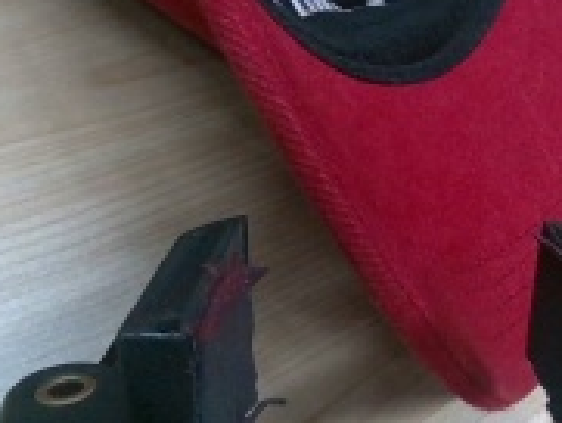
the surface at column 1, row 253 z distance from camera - 15.8 cm
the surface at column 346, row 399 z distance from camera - 15.1 cm
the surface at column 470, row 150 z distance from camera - 16.9 cm
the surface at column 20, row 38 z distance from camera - 18.8 cm
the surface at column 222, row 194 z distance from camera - 17.4 cm
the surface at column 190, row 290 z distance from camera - 8.3 cm
